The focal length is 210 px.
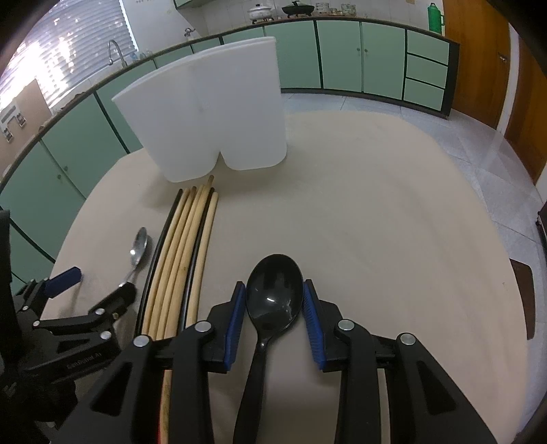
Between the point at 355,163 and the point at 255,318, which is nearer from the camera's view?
the point at 255,318

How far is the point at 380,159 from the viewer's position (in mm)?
191

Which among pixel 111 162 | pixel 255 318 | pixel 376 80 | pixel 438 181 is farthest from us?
pixel 376 80

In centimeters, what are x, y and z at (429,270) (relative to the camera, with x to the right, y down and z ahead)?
(11.2, 2.8, 11.8)

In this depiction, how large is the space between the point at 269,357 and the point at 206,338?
0.057 m

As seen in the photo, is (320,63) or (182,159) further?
(320,63)

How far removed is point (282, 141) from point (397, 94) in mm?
1874

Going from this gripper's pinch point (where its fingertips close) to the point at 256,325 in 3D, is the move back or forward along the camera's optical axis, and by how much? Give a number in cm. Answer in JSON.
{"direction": "back", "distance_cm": 2.3}

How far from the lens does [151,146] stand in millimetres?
168

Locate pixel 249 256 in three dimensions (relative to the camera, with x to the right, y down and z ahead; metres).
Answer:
(-0.017, 0.018, 0.152)

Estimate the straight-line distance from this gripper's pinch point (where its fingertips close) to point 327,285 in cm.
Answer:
3.4

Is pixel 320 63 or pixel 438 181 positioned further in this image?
pixel 320 63

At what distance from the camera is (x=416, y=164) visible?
180 millimetres

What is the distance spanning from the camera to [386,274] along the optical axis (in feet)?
0.410

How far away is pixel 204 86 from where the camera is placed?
0.125 metres

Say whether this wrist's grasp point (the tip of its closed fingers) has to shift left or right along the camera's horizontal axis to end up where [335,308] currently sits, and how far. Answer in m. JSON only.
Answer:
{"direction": "right", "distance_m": 0.028}

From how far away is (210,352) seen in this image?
65 millimetres

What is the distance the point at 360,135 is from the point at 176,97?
8.12 inches

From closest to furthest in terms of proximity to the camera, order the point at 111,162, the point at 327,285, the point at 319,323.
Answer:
the point at 319,323
the point at 327,285
the point at 111,162

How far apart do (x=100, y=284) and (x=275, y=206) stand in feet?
0.655

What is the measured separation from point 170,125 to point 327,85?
193.0 cm

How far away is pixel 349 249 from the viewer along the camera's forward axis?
0.141 m

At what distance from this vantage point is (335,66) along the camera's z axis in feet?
4.346

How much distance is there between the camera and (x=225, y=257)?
0.507ft

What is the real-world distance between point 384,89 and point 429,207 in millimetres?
1850

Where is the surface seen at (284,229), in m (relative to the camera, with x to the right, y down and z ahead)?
(0.008, -0.002, 0.161)

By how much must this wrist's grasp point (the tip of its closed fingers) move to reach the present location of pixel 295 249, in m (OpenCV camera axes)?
(0.014, -0.024, 0.020)
